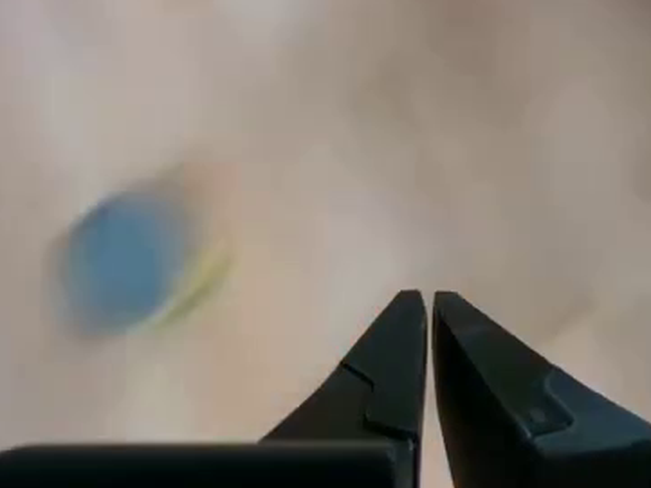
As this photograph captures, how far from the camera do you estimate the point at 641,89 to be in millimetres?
272

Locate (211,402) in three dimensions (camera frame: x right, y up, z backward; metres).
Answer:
(-0.058, -0.082, -0.311)

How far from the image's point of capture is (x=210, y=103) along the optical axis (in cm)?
32.5

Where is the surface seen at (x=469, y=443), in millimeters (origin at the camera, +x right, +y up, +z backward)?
(19, -27, -78)

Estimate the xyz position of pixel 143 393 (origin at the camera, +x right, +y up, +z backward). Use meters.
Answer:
(-0.095, -0.079, -0.321)

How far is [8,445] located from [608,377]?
316 millimetres

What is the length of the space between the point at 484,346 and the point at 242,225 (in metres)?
0.245

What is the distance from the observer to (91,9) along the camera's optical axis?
348 mm

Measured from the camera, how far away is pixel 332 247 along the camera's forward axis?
11.90 inches

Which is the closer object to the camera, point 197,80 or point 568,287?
point 568,287

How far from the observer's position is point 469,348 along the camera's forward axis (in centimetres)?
7.9

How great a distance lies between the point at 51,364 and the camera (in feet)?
1.097

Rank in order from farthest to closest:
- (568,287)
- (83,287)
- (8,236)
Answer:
(8,236), (83,287), (568,287)

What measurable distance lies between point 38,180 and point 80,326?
8.7cm

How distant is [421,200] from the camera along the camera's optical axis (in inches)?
11.54

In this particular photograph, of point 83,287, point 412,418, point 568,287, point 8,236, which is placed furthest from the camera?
point 8,236

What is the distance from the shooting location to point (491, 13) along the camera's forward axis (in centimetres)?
29.2

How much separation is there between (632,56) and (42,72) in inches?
12.76

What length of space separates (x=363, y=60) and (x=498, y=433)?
27.0cm

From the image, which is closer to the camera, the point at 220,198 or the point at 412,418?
the point at 412,418

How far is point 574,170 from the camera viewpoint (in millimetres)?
276

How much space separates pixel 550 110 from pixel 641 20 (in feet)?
0.208

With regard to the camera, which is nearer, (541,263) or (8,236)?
(541,263)
